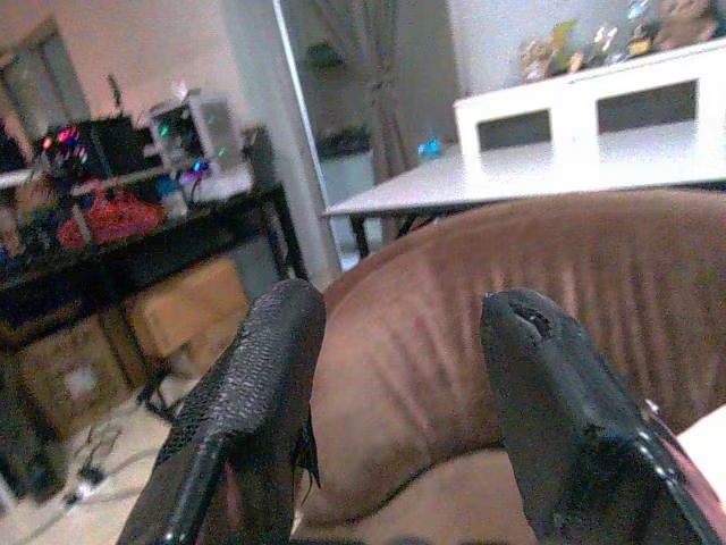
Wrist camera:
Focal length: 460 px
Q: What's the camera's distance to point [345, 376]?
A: 67.8 cm.
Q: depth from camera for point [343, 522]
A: 67.1 cm.
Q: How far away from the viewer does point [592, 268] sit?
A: 67.4 cm.
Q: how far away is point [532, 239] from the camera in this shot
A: 72.7 cm.
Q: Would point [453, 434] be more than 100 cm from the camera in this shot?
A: No.
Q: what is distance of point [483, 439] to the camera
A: 74.9 cm.
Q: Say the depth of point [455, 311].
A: 73.8 cm.
